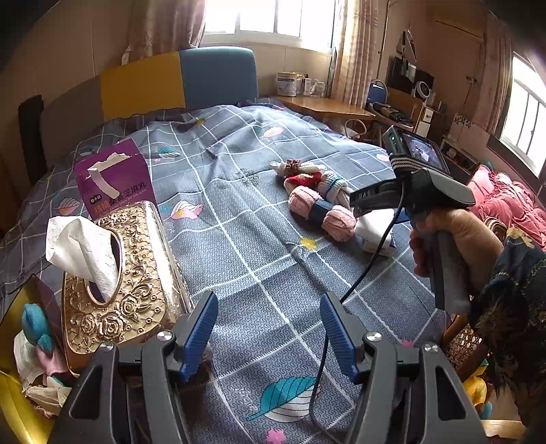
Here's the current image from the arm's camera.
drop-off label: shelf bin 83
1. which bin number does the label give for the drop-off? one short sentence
The label says shelf bin 83.
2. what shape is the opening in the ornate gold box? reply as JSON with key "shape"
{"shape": "oval"}
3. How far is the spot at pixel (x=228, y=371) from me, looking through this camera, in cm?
18.0 centimeters.
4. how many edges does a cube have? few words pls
Twelve edges
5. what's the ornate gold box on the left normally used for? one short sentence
It holds and dispenses tissues.
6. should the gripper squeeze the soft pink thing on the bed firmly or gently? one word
Gently
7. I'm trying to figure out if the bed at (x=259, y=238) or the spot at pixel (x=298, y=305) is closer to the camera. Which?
The spot at pixel (x=298, y=305).
